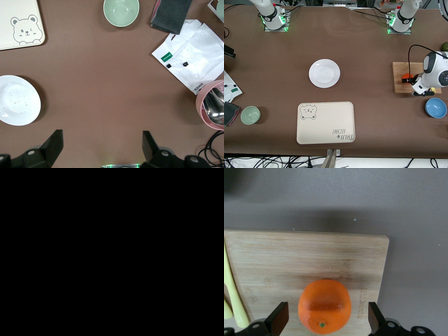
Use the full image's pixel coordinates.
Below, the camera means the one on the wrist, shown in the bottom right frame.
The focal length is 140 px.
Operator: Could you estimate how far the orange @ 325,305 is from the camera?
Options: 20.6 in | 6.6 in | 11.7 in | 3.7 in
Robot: 6.6 in
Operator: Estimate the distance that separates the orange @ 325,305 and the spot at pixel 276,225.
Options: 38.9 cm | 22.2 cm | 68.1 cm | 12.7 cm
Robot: 12.7 cm
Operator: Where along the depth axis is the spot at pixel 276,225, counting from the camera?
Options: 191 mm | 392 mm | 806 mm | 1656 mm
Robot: 191 mm
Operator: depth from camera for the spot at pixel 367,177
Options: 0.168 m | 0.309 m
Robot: 0.168 m
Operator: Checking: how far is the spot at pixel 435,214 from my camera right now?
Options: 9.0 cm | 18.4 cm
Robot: 18.4 cm
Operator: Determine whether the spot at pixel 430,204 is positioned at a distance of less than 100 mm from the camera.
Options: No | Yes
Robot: No
